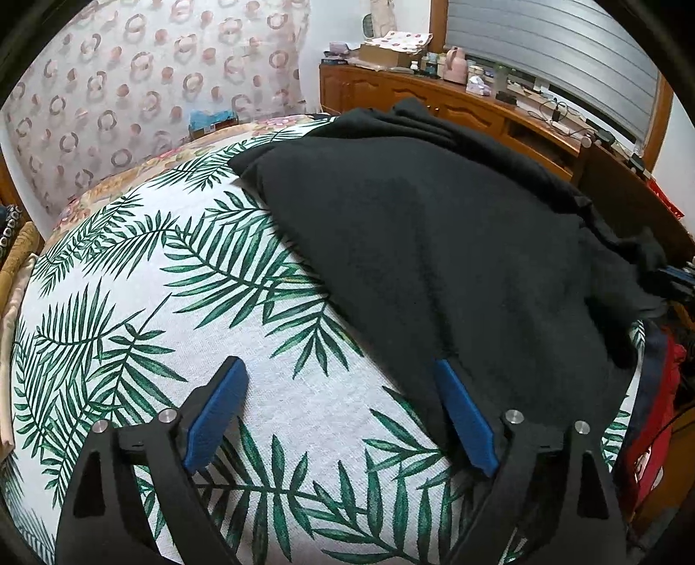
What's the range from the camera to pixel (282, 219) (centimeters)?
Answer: 16.0 centimeters
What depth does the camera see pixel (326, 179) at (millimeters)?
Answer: 161 millimeters
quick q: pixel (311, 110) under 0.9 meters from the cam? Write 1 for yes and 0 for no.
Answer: 0
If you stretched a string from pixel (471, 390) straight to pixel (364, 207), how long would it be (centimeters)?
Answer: 11.1 centimeters
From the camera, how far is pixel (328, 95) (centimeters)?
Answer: 165.4 centimeters
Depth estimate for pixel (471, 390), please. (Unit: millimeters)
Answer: 82 millimeters
